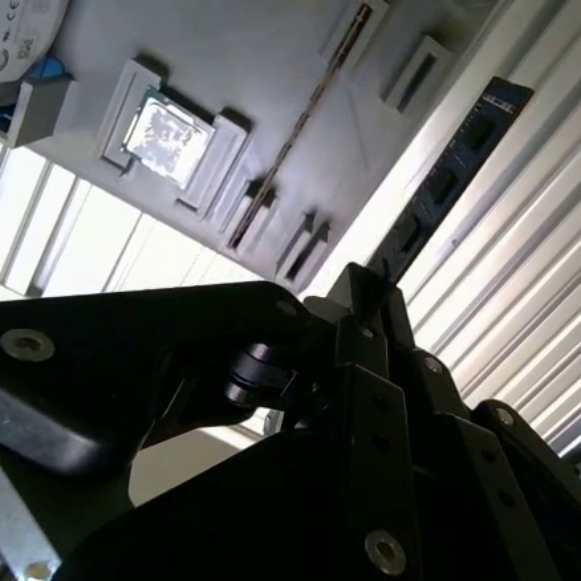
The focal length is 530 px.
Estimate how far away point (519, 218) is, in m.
0.307
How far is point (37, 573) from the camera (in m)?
0.064
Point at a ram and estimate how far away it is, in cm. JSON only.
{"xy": [455, 166], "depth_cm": 13.1}
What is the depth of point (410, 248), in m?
0.142
